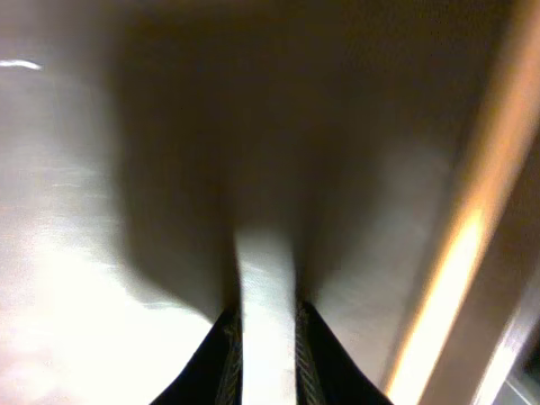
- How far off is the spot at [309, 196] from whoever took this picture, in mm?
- 82 millimetres
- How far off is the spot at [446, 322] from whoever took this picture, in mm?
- 100 millimetres
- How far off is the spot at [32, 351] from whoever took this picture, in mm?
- 92 millimetres
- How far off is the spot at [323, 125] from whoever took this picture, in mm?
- 76 millimetres
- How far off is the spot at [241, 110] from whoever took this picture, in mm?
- 73 millimetres
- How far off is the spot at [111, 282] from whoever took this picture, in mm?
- 86 millimetres
